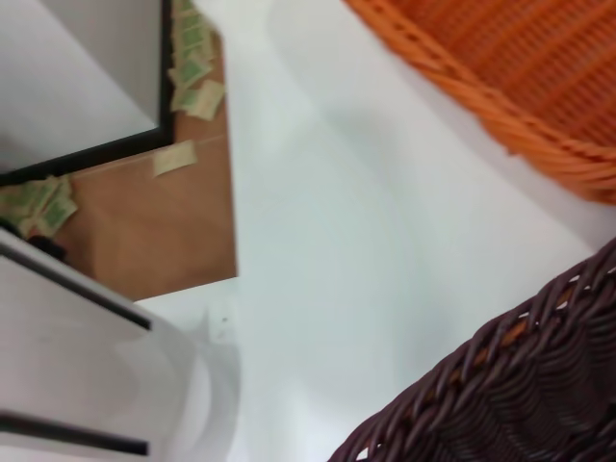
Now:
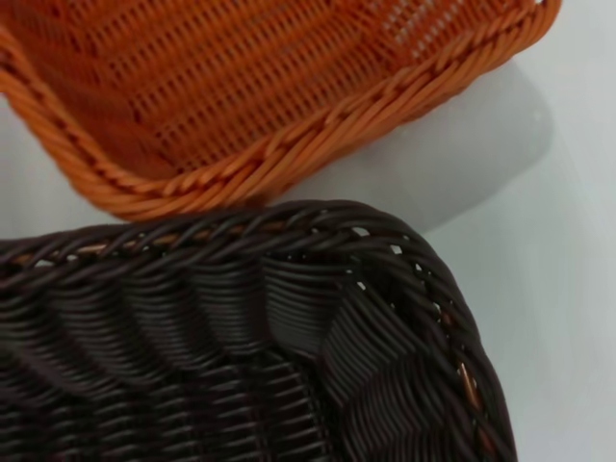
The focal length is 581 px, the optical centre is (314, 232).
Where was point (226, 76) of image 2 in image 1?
[598, 69]
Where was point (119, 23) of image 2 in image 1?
[485, 41]
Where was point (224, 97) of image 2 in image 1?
[600, 88]
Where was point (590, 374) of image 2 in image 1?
out of view
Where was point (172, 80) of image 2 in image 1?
[544, 81]
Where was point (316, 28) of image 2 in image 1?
out of view
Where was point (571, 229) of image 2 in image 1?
out of view
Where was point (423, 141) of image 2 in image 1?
out of view
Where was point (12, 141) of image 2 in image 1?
[408, 154]
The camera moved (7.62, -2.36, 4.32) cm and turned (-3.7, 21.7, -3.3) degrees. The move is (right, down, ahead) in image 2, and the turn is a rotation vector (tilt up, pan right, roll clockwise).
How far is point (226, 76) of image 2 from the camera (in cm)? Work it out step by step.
Match in image 1: (598, 69)
Lens distortion: small
Corrected for the turn = (598, 69) rotated by (3.7, -21.7, 3.3) degrees = (370, 56)
Shift in x = 370 − 226 = 144 px
Pixels from centre = 370 − 314 = 56 px
Depth = (focal length × move right − pixels from centre × move ahead) / shift = (581 × 7.62 − 56 × 4.32) / 144 = (4427.22 − 241.92) / 144 = 4185.3 / 144 = 29.1 cm
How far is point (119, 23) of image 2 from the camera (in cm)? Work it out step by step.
Match in image 1: (485, 41)
Lens distortion: small
Corrected for the turn = (485, 41) rotated by (3.7, -21.7, 3.3) degrees = (273, 11)
Shift in x = 273 − 119 = 154 px
Pixels from centre = 273 − 314 = -41 px
Depth = (focal length × move right − pixels from centre × move ahead) / shift = (581 × 7.62 − (-41) × 4.32) / 154 = (4427.22 − (-177.12)) / 154 = 4604.34 / 154 = 29.9 cm
